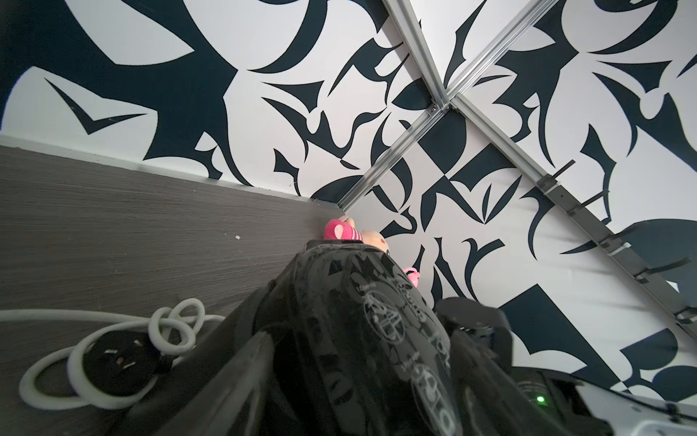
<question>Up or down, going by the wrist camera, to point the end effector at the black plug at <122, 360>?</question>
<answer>That's a move down.</answer>
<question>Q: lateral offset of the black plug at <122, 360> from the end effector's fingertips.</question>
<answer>Probably 187 mm to the left.</answer>
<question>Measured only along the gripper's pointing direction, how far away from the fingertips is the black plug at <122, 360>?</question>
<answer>Approx. 61 mm.</answer>
